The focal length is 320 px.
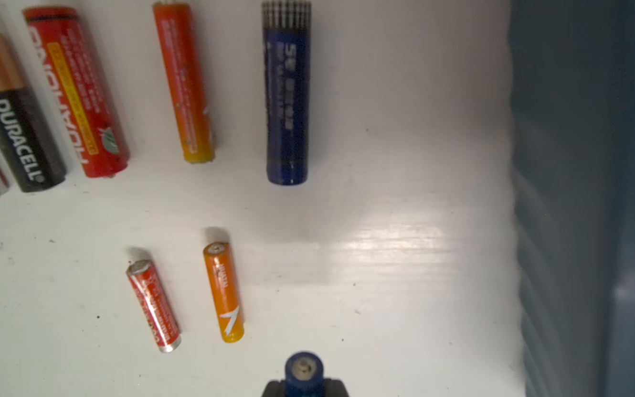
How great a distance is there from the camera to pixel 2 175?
0.124 meters

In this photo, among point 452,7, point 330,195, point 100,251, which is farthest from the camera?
point 100,251

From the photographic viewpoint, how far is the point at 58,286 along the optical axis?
14.6 cm

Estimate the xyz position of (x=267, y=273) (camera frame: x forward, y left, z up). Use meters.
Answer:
(0.131, 0.021, -0.029)

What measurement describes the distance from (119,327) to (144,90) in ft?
0.369

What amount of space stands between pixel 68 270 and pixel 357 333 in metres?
0.133

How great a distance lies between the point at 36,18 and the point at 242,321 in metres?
0.119

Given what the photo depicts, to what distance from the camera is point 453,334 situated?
0.133m

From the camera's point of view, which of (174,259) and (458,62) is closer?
(458,62)

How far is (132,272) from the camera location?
0.128 meters

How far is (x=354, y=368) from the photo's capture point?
147 millimetres

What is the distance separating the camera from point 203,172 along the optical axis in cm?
11.6

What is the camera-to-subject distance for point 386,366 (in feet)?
0.474

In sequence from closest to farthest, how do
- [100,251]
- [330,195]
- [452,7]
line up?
[452,7] → [330,195] → [100,251]

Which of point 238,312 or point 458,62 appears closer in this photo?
point 458,62

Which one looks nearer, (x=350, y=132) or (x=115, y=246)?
(x=350, y=132)

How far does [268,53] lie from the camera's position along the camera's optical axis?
87mm

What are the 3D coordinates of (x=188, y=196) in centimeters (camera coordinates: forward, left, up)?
(12.0, 4.9, 0.0)

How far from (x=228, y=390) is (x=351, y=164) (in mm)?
132

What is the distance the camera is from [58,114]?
0.113m

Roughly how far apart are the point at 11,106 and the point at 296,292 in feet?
0.378

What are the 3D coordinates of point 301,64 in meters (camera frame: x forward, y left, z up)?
(0.088, 0.004, 0.033)
